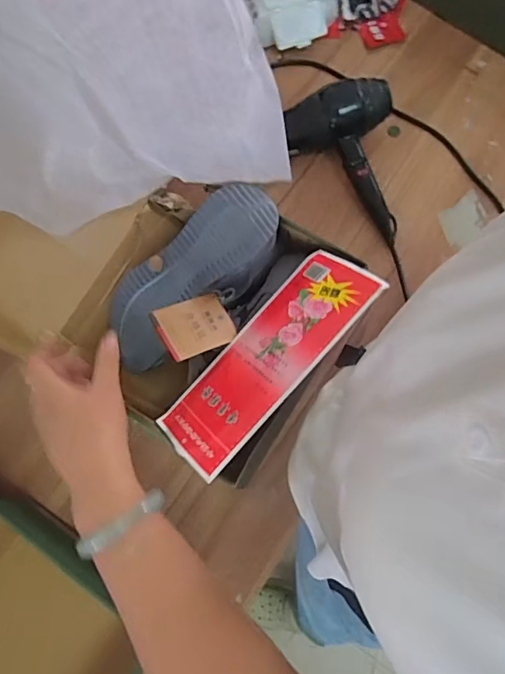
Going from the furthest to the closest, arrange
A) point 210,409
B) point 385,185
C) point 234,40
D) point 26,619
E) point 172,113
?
point 385,185 > point 26,619 > point 210,409 > point 172,113 > point 234,40

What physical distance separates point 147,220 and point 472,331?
1.774ft

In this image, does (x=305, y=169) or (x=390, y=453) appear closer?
(x=390, y=453)

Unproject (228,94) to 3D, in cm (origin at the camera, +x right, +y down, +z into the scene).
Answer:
(-2.0, -20.5, 43.8)

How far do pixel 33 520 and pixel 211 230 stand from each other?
414 mm

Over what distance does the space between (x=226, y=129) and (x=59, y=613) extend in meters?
0.68

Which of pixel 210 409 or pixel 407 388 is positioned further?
pixel 210 409

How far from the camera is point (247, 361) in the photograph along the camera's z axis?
0.59 m

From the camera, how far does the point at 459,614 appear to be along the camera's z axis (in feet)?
0.64

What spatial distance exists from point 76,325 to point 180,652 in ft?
1.57

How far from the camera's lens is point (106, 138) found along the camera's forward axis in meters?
0.49

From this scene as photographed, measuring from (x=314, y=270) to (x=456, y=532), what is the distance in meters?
0.45

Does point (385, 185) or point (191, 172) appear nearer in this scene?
point (191, 172)

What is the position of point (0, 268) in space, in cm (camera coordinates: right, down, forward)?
(-31.5, -8.5, 64.2)

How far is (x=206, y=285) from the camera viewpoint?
24.88 inches

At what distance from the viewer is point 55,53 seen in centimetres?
36.5

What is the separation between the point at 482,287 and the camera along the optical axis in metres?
0.25

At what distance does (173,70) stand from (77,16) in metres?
0.09

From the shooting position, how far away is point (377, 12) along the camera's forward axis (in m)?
0.90

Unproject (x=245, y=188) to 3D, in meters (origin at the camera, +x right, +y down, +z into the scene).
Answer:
(-0.008, -0.185, 0.639)

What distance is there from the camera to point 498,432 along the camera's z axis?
0.21 meters

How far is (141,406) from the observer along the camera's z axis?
0.71 m

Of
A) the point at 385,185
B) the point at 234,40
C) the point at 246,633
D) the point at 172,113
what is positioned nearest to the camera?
the point at 246,633
